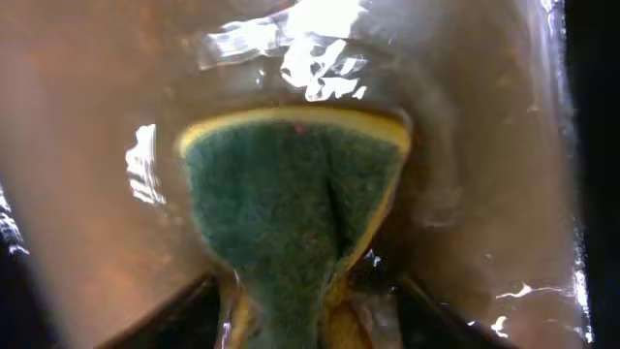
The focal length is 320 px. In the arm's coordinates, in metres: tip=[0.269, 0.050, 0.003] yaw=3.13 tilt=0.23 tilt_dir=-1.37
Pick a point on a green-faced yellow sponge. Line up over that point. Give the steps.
Green-faced yellow sponge: at (294, 166)
Going straight down, the gripper lands at: (306, 288)
Error right in the picture ≈ -0.003 m
Error up in the picture ≈ 0.038 m
Picture right, in the arm's axes = (cos(yaw), sin(yaw)) = (cos(3.13), sin(3.13)) = (-1.000, 0.012)
Picture up, in the arm's axes = (-sin(yaw), cos(yaw)) = (-0.012, -1.000)
Move = error right · picture right + error up · picture up = -0.003 · (-1.000, 0.012) + 0.038 · (-0.012, -1.000) = (0.003, -0.038) m
Target = tip + move = (0.269, 0.050) + (0.003, -0.038) = (0.272, 0.012) m
Distance to move = √(0.003² + (-0.038)²) = 0.038 m
Lined up already (within 0.02 m)? 0.038 ≥ 0.02, so no
